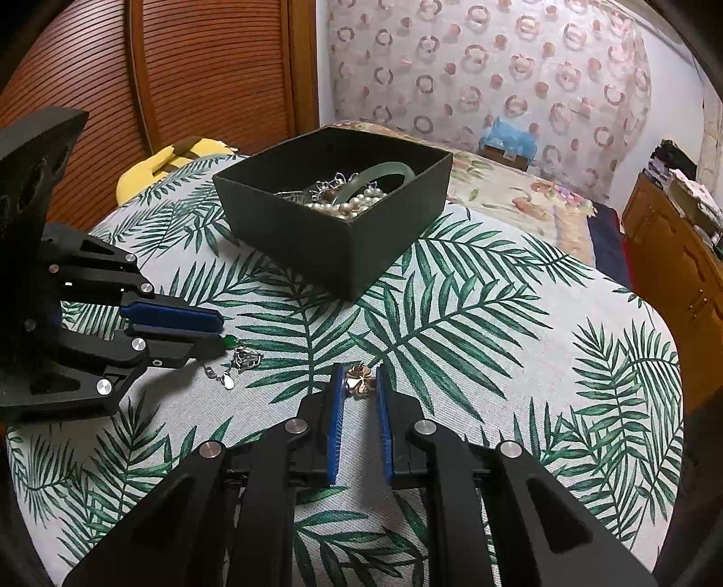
Depth estimate for the floral cover at <510, 189>, please. [cm] No need to be exact. Tell me briefly.
About 89cm from the camera.
Depth estimate for the small gold clover charm at <358, 381>, please. [cm] No need to be exact. Tell me briefly.
About 13cm from the camera.
Depth estimate for pixel <586, 323>, please. [cm] No need to be exact. Tell me briefly.
About 15cm from the camera.
Depth estimate for pixel <556, 347>, please. [cm] No need to be exact. Tell me briefly.
About 14cm from the camera.
Depth estimate for pixel <517, 146>, please. [cm] No need to be exact. Tell me briefly.
About 138cm from the camera.
